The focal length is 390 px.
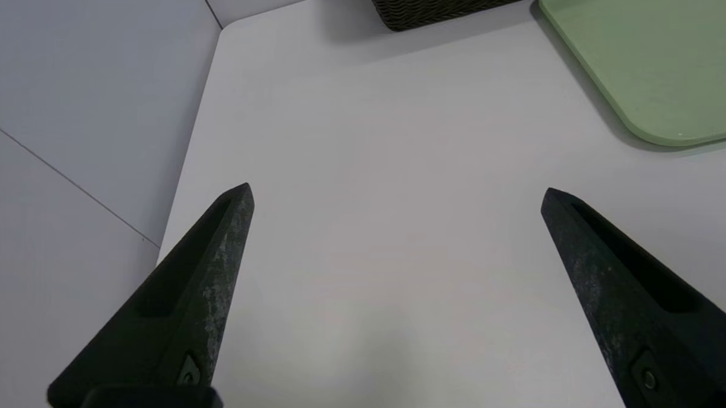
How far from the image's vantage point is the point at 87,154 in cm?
32.9

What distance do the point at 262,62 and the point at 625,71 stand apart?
41.6cm

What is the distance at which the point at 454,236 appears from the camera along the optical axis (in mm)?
298

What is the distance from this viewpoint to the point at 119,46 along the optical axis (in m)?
0.39

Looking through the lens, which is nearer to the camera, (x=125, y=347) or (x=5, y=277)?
(x=125, y=347)

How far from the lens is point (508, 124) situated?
13.79 inches

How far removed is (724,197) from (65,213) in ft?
1.58

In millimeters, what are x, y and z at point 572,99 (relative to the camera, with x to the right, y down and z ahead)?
(189, -94, 348)

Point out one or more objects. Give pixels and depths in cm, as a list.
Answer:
- green tray [658, 63]: 34.5 cm

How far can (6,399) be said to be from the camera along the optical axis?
0.24m

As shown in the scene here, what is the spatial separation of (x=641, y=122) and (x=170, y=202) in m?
0.45

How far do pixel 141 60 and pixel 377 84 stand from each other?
0.25 m

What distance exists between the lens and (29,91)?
29.2 cm

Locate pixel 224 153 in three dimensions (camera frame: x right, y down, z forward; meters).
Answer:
(-0.150, -0.055, 0.427)

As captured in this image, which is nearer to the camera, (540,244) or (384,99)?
(540,244)

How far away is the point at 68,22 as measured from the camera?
33.7 centimetres

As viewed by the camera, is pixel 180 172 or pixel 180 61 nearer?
pixel 180 172

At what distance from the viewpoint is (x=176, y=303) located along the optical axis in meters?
0.08
